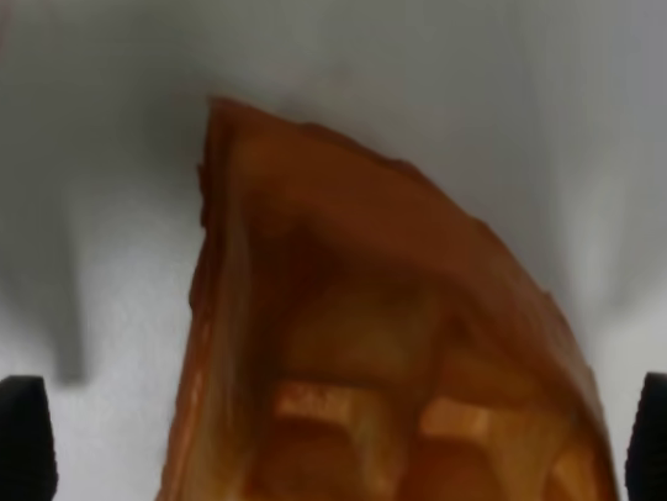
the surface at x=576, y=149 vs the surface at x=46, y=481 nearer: surface at x=46, y=481
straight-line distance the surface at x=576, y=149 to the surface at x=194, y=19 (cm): 7.0
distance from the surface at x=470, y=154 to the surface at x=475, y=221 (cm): 1.2
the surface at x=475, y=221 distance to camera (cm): 13.0
